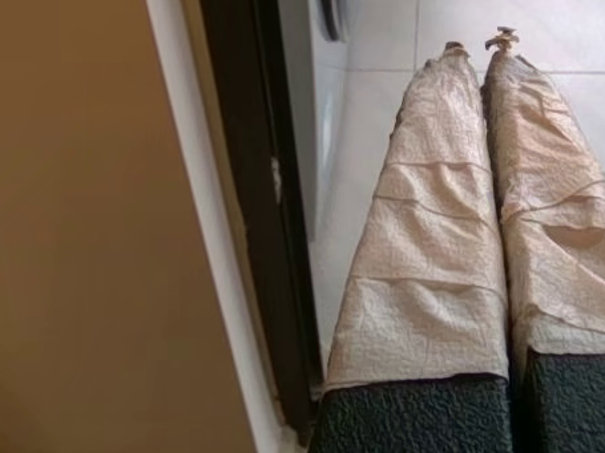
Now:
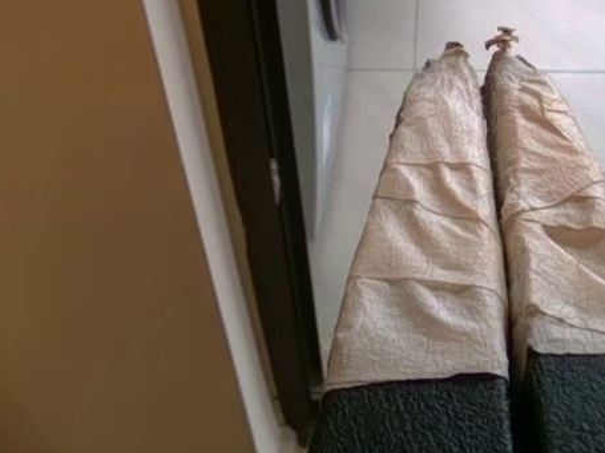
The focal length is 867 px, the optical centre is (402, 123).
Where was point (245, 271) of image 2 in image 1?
[245, 271]
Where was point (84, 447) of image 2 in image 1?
[84, 445]
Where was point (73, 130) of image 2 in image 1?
[75, 129]
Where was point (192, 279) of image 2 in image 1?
[193, 278]
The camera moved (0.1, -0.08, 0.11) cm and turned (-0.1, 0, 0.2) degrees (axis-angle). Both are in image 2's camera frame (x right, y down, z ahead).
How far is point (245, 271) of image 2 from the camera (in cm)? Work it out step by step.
In image 1: (245, 271)
Lens distortion: small
Corrected for the turn = (245, 271) rotated by (0.1, 0, -0.2) degrees = (246, 270)
Shift in x = 246 − 245 = 1 px, too small to triangulate
Depth by eye ≈ 78.8 cm
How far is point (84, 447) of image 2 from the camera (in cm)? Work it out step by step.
In image 1: (84, 445)
Lens distortion: small
Corrected for the turn = (84, 445) rotated by (0.1, 0, -0.2) degrees = (85, 444)
Shift in y = 444 − 447 = -3 px, too small to triangulate
Depth by eye ≈ 83.8 cm
